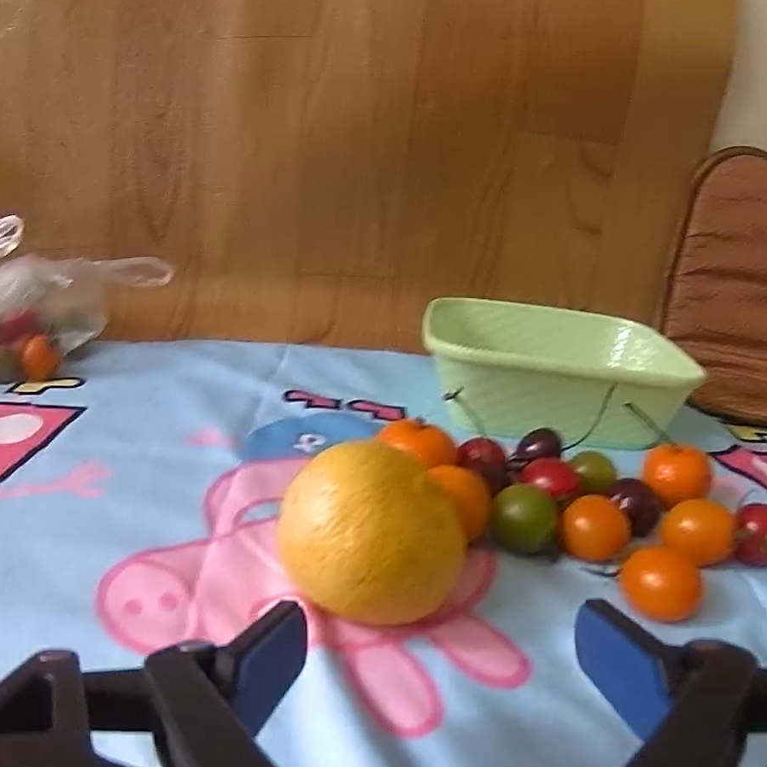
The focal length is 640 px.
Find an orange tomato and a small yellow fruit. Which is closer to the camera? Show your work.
Orange tomato: pixel (594, 527), depth: about 26.7 cm
Small yellow fruit: pixel (371, 539), depth: about 19.5 cm
Compare the depths: 19.5 < 26.7
Answer: small yellow fruit
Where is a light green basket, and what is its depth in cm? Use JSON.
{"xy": [523, 369], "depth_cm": 35.3}
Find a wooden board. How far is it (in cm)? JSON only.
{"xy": [352, 99], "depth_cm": 45.2}
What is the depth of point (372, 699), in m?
0.194
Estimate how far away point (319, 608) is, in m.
0.224
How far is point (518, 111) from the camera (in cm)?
46.6
